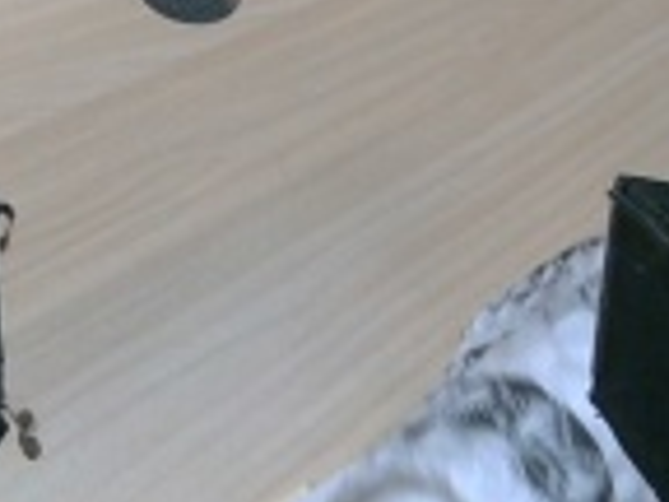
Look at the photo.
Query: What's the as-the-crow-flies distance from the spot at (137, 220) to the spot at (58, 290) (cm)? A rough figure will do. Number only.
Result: 4
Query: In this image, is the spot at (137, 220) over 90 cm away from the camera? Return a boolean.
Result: False
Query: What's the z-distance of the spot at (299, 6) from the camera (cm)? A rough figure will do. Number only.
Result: 47
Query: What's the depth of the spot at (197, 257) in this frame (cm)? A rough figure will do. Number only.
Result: 38
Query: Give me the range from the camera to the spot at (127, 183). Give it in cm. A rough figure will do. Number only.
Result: 39
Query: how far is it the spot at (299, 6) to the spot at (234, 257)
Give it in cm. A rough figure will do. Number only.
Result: 15
